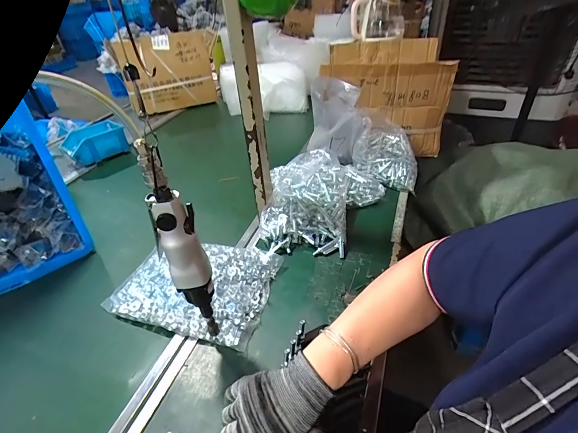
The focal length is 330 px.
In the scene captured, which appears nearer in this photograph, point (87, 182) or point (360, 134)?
point (360, 134)

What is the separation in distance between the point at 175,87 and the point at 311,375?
1345mm

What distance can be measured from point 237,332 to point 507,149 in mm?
1044

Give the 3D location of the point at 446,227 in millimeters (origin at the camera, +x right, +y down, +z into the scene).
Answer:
(552, 37, 1169)

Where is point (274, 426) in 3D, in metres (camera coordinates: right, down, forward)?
(-0.015, 0.224, 0.354)

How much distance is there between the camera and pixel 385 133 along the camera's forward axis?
87.5cm

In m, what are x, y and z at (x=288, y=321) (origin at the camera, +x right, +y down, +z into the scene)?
(0.000, 0.177, 0.559)

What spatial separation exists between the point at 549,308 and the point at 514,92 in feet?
7.144

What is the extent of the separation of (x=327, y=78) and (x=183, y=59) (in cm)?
77.4

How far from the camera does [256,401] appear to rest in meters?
0.369

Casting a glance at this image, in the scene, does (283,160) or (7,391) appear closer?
(7,391)

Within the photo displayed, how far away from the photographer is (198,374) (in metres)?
0.495

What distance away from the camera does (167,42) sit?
131.0 centimetres

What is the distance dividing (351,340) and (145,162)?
31.1 cm

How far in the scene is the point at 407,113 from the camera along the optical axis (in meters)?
0.893

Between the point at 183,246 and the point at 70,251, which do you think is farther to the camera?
the point at 70,251

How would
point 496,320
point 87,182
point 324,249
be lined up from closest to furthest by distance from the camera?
1. point 496,320
2. point 324,249
3. point 87,182

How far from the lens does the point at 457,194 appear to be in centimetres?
113.1

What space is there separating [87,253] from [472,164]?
3.759ft

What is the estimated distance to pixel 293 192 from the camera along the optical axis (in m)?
0.738

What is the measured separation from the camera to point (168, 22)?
2.269 meters

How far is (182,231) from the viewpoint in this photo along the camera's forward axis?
407 mm

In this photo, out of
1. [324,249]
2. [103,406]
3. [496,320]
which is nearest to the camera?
[496,320]
